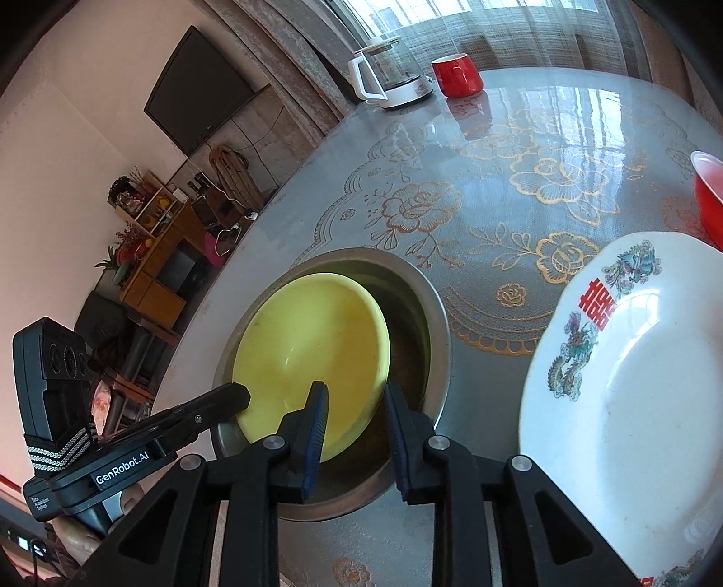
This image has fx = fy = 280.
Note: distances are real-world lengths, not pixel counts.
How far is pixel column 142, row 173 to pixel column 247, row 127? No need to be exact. 180 centimetres
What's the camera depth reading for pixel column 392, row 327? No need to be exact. 18 centimetres
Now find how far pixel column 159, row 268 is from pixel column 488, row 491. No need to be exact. 282 centimetres
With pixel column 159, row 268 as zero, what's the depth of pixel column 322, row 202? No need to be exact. -173 centimetres
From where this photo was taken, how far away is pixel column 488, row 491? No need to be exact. 6 centimetres
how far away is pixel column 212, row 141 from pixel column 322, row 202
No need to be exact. 171 centimetres
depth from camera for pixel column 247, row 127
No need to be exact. 126 centimetres
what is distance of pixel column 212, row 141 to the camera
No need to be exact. 141 centimetres
